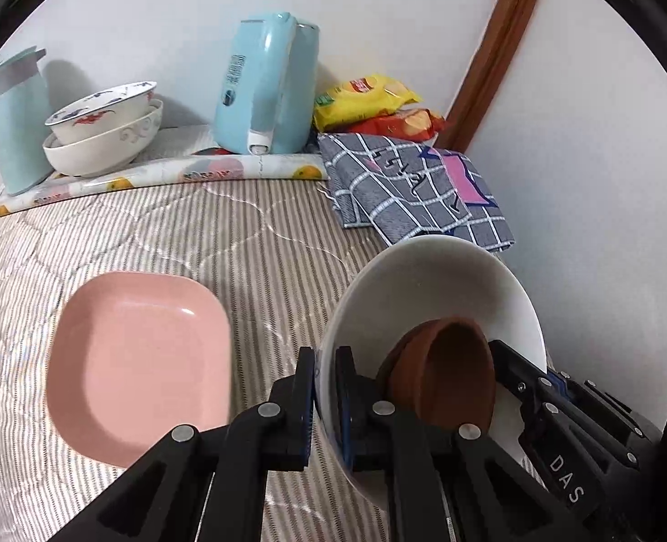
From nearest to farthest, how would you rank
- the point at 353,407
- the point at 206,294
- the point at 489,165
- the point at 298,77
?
the point at 353,407 → the point at 206,294 → the point at 298,77 → the point at 489,165

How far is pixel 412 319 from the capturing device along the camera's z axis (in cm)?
13.7

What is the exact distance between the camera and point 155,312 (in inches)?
7.24

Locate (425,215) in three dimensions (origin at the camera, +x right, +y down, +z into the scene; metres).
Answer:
(0.114, -0.069, 0.327)

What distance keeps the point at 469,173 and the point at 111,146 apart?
1.637 feet

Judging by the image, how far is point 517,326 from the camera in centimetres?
12.6

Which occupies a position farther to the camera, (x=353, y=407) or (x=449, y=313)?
(x=449, y=313)

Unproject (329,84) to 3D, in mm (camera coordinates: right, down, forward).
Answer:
(-4, -344, 433)

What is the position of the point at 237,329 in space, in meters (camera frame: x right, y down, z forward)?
(-0.078, 0.047, 0.216)

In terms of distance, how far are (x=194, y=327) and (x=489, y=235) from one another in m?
0.377

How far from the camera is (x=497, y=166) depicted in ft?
1.599

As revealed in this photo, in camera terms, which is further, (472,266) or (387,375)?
(472,266)

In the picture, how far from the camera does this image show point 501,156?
0.472 metres

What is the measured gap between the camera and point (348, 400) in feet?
0.259

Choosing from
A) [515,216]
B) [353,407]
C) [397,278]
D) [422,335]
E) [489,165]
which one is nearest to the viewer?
[353,407]

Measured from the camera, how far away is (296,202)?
0.327 m

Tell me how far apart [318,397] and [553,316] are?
0.512m

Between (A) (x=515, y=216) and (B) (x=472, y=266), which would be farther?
(A) (x=515, y=216)

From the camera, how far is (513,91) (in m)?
0.395

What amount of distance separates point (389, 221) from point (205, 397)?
8.88 inches

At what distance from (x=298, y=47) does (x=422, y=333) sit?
1.122 feet

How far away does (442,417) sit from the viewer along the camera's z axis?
119 millimetres

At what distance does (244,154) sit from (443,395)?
1.085 feet
